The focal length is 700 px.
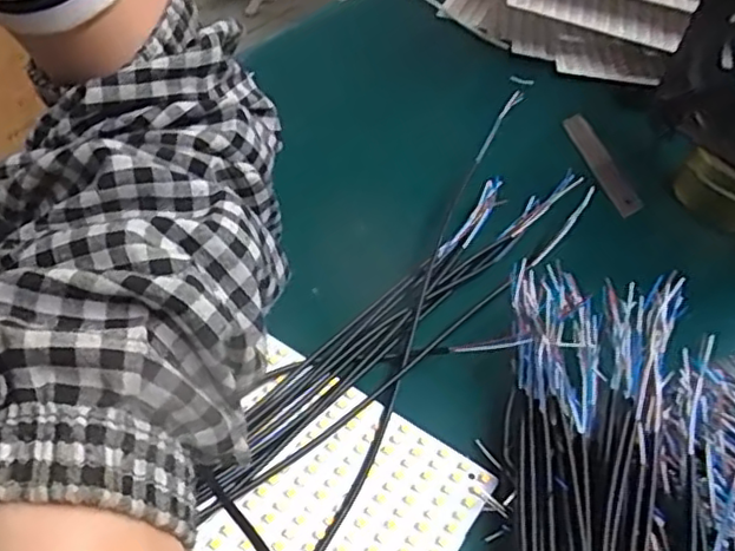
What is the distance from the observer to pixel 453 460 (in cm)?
27.6

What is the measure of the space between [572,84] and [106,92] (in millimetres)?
351

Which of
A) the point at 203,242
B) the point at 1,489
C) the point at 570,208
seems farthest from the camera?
the point at 570,208

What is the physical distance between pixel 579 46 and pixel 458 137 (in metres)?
0.108

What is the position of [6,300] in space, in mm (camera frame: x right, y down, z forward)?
(-101, 7, 187)

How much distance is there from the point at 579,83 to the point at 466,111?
8.5cm

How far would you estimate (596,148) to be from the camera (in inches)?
18.23

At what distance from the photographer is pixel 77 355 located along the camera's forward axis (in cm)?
17.5

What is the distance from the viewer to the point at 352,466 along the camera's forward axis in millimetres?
270

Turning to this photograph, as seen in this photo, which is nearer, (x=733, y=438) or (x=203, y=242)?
(x=203, y=242)

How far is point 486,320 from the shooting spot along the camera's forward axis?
0.310 meters

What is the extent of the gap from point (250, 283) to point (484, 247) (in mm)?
175

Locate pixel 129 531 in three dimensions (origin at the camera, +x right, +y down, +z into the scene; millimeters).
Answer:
(-60, 65, 168)

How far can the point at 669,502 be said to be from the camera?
0.833 ft

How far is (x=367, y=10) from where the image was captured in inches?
26.22

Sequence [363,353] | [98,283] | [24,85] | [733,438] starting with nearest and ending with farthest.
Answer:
1. [98,283]
2. [733,438]
3. [363,353]
4. [24,85]

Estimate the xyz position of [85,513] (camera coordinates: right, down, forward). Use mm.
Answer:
(-69, 58, 162)

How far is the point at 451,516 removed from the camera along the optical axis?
0.260 metres

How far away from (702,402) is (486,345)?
8.3cm

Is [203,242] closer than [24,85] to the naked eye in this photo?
Yes

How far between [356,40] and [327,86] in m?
0.054

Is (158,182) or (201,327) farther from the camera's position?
(158,182)

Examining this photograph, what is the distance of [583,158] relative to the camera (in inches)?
18.03
